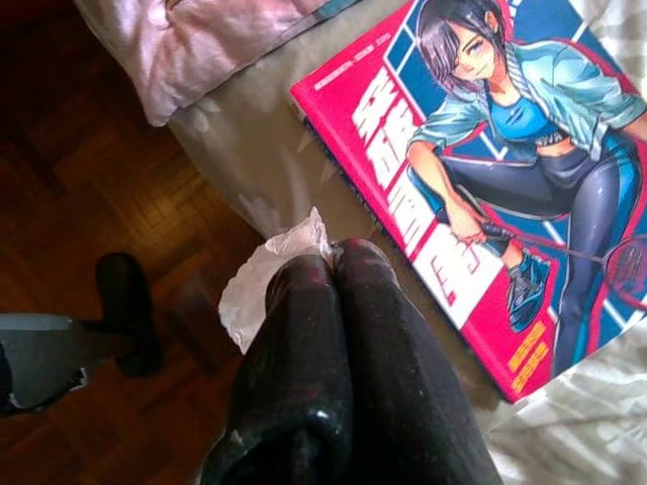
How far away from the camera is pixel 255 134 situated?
0.774ft

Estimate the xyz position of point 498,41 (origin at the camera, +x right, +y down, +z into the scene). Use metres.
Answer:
(0.092, -0.101, 0.204)

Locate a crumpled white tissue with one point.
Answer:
(265, 283)

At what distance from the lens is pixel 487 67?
0.673ft

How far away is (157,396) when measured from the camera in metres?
0.681

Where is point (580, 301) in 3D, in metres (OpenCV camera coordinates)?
(0.139, 0.033, 0.213)

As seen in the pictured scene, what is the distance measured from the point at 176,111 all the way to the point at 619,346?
29.0cm

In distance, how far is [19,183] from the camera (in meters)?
0.674

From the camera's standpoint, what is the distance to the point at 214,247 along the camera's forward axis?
667 millimetres

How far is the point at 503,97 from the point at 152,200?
589 mm

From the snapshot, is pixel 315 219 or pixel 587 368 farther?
pixel 587 368

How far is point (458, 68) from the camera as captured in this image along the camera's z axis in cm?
20.6

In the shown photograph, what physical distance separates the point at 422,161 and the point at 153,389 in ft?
2.119

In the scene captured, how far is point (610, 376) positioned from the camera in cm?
22.5

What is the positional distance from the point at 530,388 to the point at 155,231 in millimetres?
601

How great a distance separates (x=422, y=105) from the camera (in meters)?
0.208

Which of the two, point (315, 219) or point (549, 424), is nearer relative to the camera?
point (315, 219)

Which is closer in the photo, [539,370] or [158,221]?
[539,370]
